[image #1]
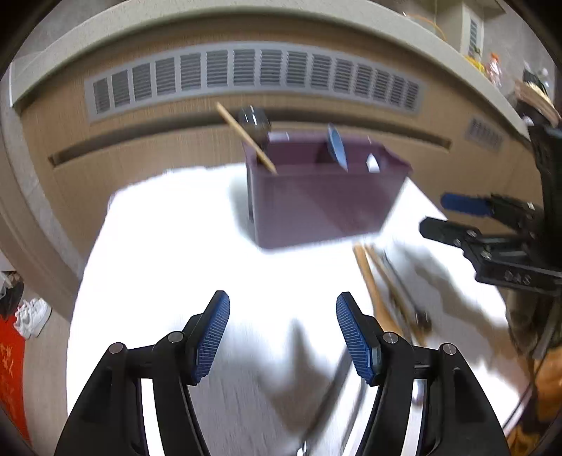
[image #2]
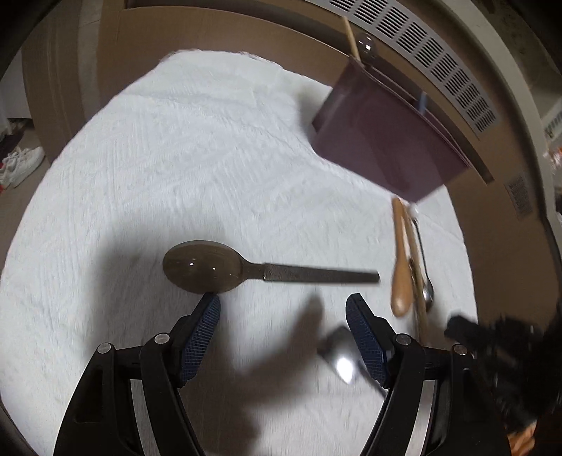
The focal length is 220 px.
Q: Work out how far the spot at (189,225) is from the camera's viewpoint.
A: It's about 13.2 cm away.
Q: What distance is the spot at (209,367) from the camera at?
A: 10.1 cm from the camera.
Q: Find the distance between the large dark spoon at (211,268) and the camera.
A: The large dark spoon at (211,268) sits about 11.5 cm away.
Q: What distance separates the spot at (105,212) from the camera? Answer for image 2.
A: 10.9 cm from the camera.
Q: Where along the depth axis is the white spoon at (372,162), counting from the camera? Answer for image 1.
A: 26.2 cm, roughly.
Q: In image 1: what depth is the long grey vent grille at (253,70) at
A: I'd say 23.4 cm.
